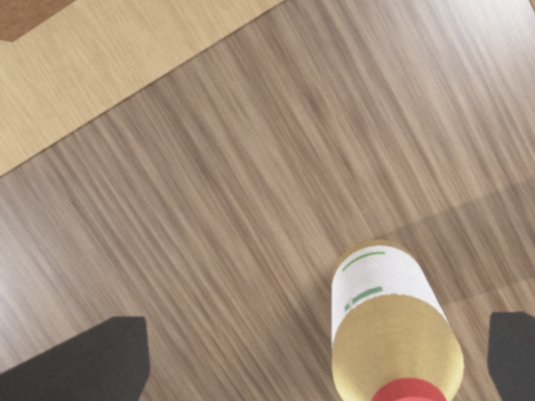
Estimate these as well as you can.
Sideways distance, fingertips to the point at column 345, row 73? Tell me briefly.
Around 18 mm to the right.

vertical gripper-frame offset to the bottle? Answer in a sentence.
Moving 51 mm down aligns it.

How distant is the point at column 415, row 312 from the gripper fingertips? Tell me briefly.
Approximately 125 mm.

